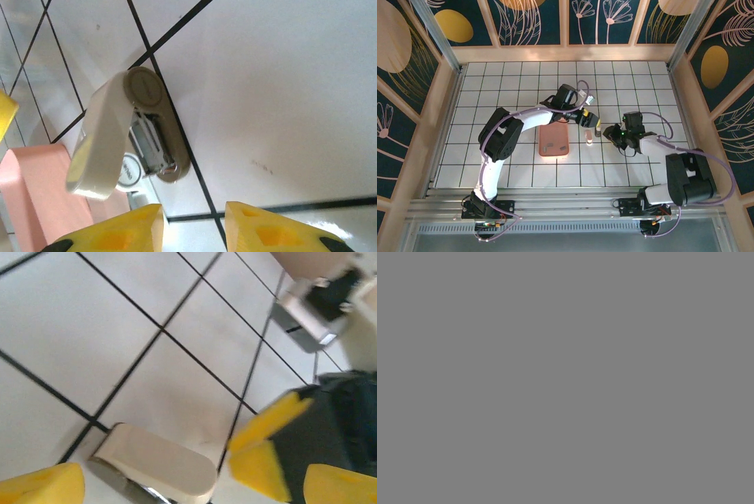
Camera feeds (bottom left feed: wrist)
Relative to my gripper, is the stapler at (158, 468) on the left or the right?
Left.
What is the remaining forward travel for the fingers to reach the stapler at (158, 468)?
About 0.032 m.
